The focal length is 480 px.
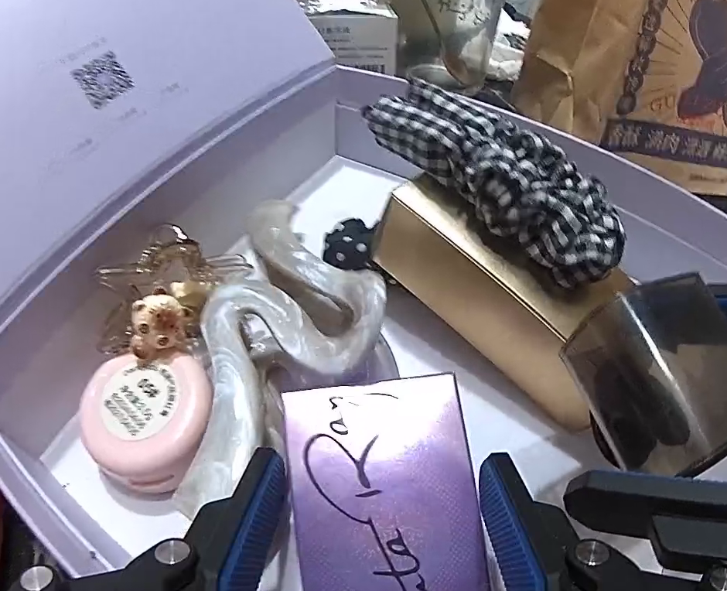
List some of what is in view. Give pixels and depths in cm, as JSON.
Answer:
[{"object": "purple carton", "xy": [395, 534], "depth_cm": 10.9}]

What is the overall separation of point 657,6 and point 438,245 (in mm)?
170

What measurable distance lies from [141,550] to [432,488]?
0.312 feet

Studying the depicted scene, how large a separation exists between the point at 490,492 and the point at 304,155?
18.0cm

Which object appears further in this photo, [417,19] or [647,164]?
[417,19]

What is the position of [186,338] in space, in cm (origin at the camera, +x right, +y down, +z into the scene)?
(-5.8, 1.3, 14.6)

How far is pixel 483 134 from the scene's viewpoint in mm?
140

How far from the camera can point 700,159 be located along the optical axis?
237mm

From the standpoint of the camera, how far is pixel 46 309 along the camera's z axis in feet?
0.422

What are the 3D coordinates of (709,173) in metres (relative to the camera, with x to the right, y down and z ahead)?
(0.227, -0.087, 0.246)

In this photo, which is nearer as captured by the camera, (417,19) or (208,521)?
(208,521)

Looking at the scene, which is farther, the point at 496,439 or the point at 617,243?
the point at 496,439

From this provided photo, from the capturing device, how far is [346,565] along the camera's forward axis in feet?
0.345

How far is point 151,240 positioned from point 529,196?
0.128 meters

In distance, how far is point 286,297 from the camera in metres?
0.147

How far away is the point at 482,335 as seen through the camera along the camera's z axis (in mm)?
157

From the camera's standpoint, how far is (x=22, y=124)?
121 mm

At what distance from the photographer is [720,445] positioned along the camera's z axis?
0.075 metres
